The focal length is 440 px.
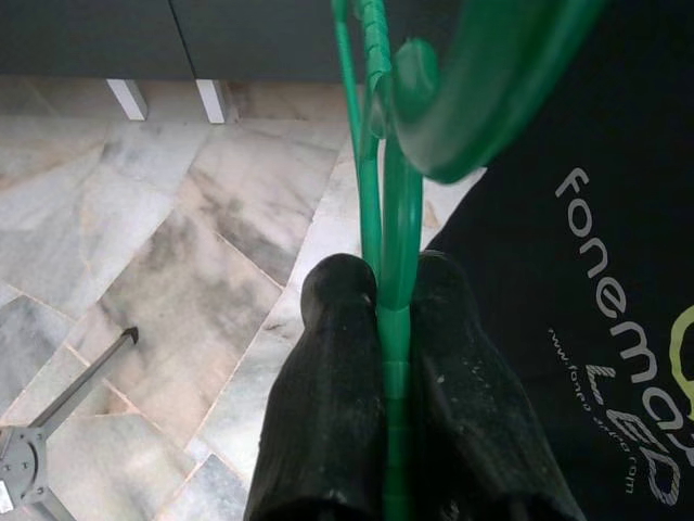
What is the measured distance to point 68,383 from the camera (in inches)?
30.60

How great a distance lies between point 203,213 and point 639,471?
84.2 centimetres

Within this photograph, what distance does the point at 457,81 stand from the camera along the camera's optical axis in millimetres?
66

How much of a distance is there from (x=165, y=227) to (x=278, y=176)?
0.262 metres

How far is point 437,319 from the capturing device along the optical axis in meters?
0.071

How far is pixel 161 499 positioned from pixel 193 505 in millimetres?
55

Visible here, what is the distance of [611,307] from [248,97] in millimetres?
975

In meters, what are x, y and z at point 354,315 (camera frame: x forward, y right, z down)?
(0.074, 0.001, 0.009)

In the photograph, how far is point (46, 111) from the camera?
3.320 feet

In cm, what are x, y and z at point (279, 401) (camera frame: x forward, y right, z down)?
(6.5, -1.0, 2.1)

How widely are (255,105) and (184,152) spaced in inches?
7.97

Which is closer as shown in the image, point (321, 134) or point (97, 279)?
point (97, 279)

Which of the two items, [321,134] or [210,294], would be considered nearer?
[210,294]

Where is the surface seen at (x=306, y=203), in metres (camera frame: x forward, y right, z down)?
(0.938, -0.086, -0.128)

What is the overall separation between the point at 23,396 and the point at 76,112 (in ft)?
2.111

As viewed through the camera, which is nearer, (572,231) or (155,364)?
(572,231)

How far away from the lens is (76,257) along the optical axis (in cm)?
87.3

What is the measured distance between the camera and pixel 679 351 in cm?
22.3

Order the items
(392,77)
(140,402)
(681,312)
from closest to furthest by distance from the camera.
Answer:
1. (392,77)
2. (681,312)
3. (140,402)

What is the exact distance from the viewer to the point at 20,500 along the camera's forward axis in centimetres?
45.1

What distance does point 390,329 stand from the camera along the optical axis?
74 millimetres

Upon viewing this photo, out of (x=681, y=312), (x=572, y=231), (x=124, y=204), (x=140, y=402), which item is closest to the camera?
(x=681, y=312)

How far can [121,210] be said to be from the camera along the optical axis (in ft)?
3.007
